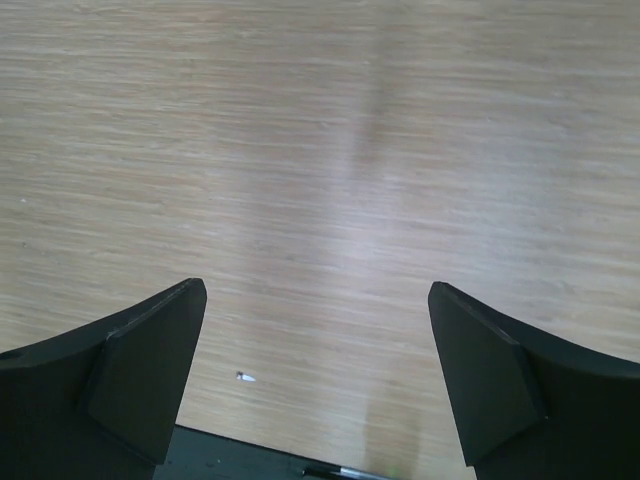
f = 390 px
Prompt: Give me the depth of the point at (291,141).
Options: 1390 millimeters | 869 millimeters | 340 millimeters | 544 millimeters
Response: 340 millimeters

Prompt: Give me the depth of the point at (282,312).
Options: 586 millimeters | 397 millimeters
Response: 397 millimeters

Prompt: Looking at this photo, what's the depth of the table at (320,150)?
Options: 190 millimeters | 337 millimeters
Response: 337 millimeters

